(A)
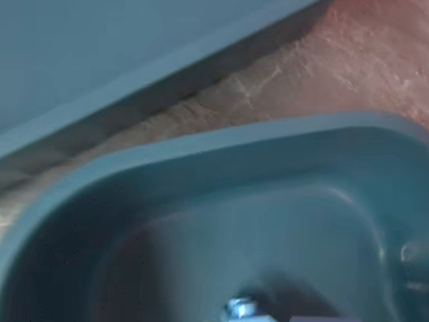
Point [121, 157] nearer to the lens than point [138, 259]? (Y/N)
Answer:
Y
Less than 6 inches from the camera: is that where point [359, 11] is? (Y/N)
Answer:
N
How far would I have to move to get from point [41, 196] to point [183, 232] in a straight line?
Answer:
It's about 2.8 inches.
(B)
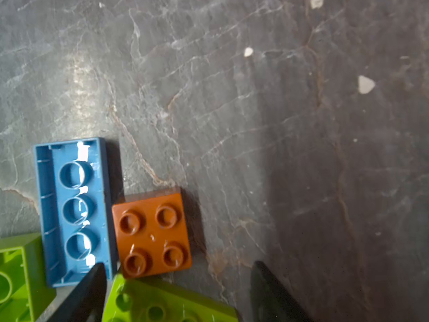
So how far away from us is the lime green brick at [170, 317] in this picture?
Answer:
Roughly 4.4 inches from the viewpoint.
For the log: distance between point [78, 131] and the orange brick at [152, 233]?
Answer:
That's roughly 2.5 inches.
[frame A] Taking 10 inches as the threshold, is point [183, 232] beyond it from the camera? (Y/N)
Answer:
N
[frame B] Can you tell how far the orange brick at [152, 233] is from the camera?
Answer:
4.0 inches or so.
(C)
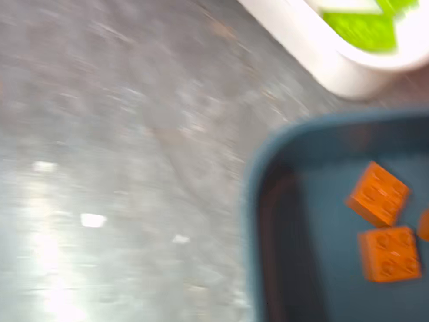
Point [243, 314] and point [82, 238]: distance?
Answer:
~4.6 inches
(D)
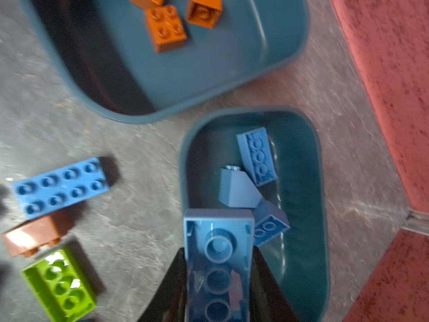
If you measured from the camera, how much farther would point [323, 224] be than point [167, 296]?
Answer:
By about 5.9 inches.
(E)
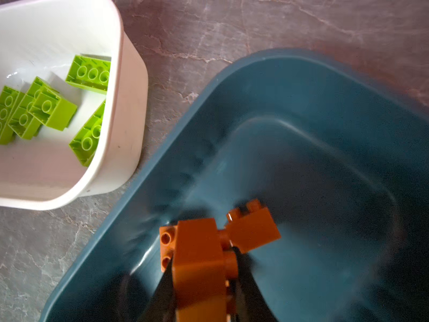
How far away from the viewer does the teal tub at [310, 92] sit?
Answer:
Depth: 4.5 inches.
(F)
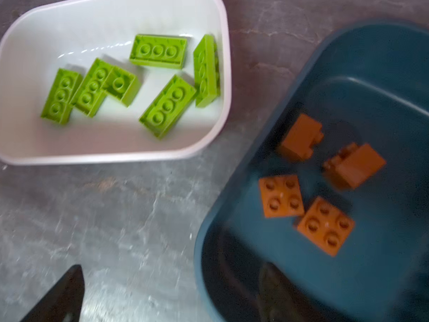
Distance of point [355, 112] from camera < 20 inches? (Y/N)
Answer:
Y
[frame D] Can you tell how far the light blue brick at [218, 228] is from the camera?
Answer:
The depth is 3.1 inches.
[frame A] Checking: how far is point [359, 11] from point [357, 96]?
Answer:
About 1.7 inches, straight-line.
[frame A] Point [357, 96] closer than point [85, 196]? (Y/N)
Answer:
N
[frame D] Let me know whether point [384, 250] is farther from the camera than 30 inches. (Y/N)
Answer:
N
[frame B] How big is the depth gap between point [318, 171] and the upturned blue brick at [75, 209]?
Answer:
About 1.1 inches further away.
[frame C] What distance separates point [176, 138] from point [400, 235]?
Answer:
About 6.8 inches.
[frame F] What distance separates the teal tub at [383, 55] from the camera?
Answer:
Approximately 8.7 inches.
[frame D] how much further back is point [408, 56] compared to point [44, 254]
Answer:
Roughly 4.7 inches.
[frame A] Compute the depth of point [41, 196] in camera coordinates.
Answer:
Close to 4.4 inches.
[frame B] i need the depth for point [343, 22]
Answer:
About 5.2 inches.
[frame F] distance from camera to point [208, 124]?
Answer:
I'd say 9.9 inches.
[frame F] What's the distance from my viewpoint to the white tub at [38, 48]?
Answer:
Somewhere near 9.6 inches.
